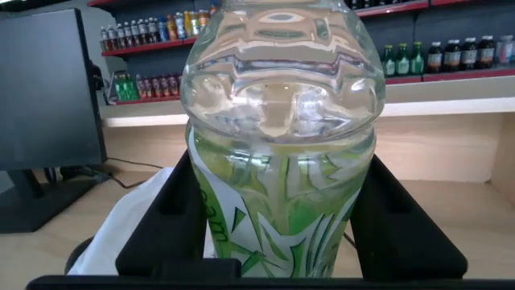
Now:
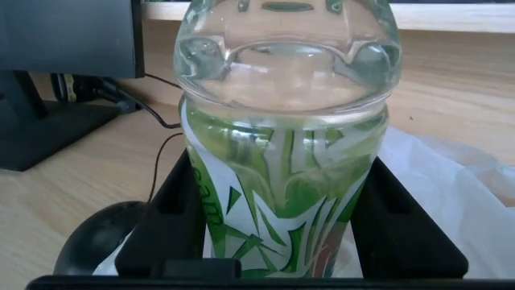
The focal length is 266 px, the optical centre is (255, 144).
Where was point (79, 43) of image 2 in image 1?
[65, 147]
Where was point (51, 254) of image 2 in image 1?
[59, 269]
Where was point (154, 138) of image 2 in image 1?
[119, 196]
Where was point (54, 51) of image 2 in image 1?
[50, 154]
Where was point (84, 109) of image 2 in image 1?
[68, 185]
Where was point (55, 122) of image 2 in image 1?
[50, 198]
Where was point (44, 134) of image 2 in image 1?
[44, 207]
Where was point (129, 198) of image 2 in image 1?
hidden
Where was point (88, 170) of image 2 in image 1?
[76, 223]
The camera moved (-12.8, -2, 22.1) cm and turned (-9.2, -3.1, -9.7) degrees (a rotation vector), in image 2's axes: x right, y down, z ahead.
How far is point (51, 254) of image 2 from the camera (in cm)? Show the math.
Same point in image 1: (59, 269)
Lens distortion: small
Without the rotation = (59, 269) rotated by (9.2, 3.1, 9.7) degrees = (76, 187)
Shift in y = 187 - 254 = -67 px
Pixels from centre = 187 - 144 = 43 px
Depth = (focal length * move down - pixels from centre * move ahead) / shift = (266 * (-2) - 43 * 22.1) / (-67) = (-532 - 950.3) / (-67) = -1482.3 / (-67) = 22.1 cm
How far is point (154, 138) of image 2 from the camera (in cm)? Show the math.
Same point in image 1: (119, 196)
Lens distortion: small
Without the rotation = (119, 196) rotated by (9.2, 3.1, 9.7) degrees = (135, 131)
Shift in x = 135 - 154 = -19 px
Pixels from centre = 135 - 255 = -120 px
Depth = (focal length * move right - pixels from centre * move ahead) / shift = (266 * (-12.8) - (-120) * 22.1) / (-19) = (-3404.8 - (-2652)) / (-19) = -752.8 / (-19) = 39.6 cm
